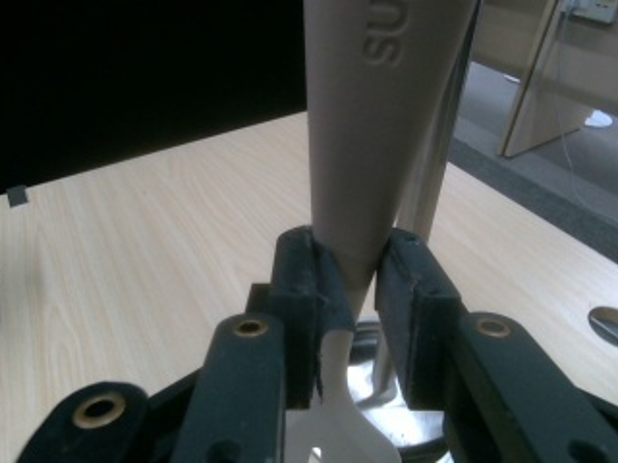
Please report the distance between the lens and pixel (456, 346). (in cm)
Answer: It's about 7.1 centimetres away.
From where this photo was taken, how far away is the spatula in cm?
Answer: Roughly 6.6 centimetres from the viewpoint.
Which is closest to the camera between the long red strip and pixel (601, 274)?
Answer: I can't answer that: there isn't a long red strip in the photo.
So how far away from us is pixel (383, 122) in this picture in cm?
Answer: Roughly 6.7 centimetres from the viewpoint.
